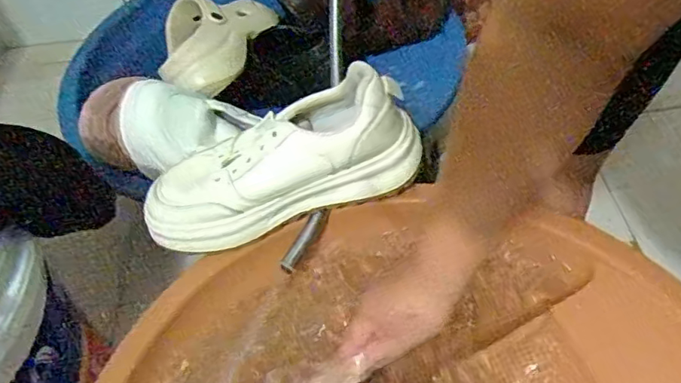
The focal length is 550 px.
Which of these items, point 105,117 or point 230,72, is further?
point 230,72

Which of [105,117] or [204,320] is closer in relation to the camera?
[204,320]

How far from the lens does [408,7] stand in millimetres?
838

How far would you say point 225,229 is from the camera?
18.52 inches

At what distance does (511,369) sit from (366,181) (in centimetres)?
19.2

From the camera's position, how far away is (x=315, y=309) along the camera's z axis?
50.3 centimetres

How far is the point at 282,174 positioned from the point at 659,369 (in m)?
0.318

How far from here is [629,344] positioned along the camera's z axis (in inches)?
16.65

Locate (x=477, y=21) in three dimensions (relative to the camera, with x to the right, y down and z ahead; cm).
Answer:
(21.5, -26.6, 86.7)

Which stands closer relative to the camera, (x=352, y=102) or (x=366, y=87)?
(x=366, y=87)

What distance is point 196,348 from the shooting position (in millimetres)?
468

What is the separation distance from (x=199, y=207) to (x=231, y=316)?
3.93 inches

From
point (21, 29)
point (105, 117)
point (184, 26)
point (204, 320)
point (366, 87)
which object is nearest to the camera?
point (366, 87)

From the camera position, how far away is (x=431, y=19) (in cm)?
84.9

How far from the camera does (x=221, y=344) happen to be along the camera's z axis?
472 millimetres

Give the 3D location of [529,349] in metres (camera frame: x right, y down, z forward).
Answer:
(0.154, 0.128, 0.450)

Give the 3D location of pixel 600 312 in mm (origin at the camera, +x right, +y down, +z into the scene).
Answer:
(206, 96, 440)

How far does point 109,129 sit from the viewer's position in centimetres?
55.8

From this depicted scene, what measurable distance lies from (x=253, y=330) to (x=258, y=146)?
15.9 centimetres

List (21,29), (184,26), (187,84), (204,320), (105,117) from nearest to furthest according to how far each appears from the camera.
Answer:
(204,320) → (105,117) → (187,84) → (184,26) → (21,29)

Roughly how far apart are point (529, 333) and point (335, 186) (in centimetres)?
20.2

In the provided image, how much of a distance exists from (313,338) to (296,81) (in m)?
0.365

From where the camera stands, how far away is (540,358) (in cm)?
44.3
